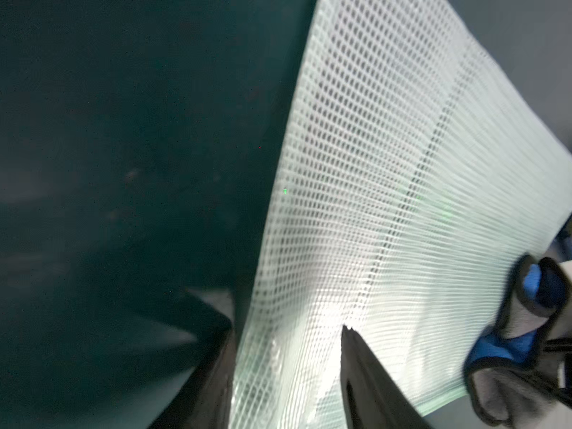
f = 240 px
Question: Estimate how far from the lens the point at (393,162) is. In centimeters, please. A rough figure will do. Reply in plain English.
Answer: About 10 cm from the camera.

Question: Tell me which of the point at (193,243) and the point at (10,176) sits nearer to the lens. Reply in plain English.
Answer: The point at (10,176) is closer to the camera.

Question: In three-dimensional space, how far apart are the point at (10,176) and the point at (256,280)? In centimeters, please. A rough figure will do. Reply in plain English.
Answer: I'd say 6 cm.

